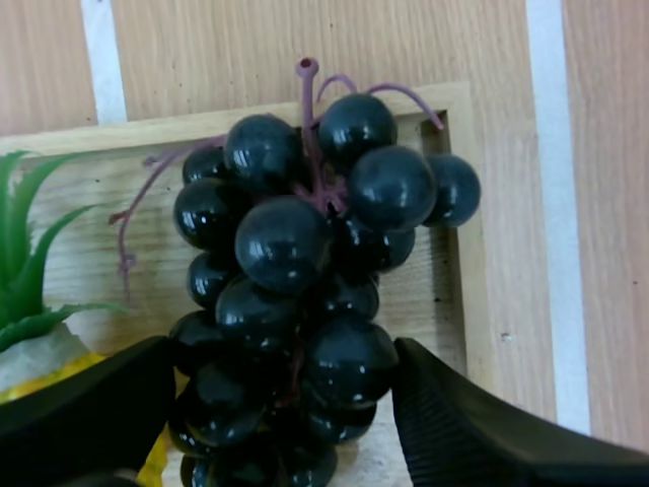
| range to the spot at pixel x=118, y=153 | 0.13 m |
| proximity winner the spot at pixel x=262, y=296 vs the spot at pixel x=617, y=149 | the spot at pixel x=262, y=296 |
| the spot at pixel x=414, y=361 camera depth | 0.10 m |
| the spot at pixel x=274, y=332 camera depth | 0.09 m |
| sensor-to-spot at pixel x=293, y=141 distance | 0.10 m |
